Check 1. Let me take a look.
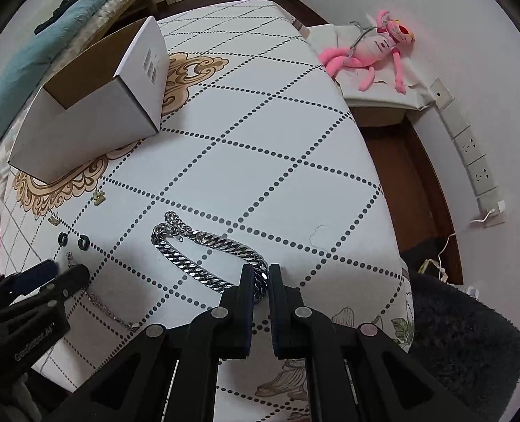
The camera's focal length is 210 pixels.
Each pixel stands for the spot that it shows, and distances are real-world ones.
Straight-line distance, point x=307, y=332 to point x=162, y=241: 0.110 metres.
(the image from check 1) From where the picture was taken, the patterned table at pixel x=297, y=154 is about 0.145 metres away.
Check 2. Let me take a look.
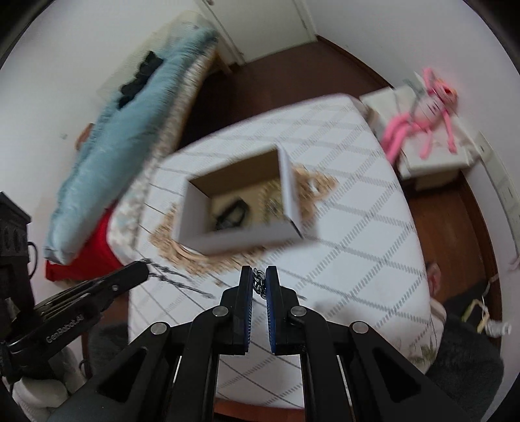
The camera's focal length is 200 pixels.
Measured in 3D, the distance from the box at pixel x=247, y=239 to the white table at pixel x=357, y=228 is 0.152 metres.
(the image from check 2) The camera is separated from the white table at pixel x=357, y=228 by 0.248 metres.
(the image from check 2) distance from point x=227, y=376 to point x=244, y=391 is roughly 0.036 metres
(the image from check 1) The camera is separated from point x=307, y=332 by 0.063 metres.
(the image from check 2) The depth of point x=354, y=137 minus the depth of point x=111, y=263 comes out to -0.178 metres.
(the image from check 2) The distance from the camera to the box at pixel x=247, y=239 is 0.270 metres.
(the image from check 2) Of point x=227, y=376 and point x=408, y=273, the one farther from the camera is point x=227, y=376.
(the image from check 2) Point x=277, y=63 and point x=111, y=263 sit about 1.933 metres from each other.
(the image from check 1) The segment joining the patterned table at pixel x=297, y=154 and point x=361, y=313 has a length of 0.117 metres.
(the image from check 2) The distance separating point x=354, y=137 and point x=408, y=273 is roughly 0.241 metres.
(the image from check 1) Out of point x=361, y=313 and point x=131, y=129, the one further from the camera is point x=131, y=129.
